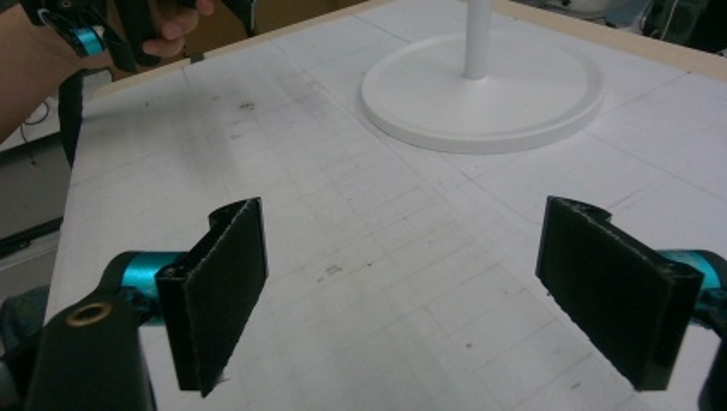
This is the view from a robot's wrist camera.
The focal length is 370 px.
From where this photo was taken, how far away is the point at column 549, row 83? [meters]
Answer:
About 0.308 meters from the camera.
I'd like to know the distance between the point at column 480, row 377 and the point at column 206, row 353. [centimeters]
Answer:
12.8 centimeters
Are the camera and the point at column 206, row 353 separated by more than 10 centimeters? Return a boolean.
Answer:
False
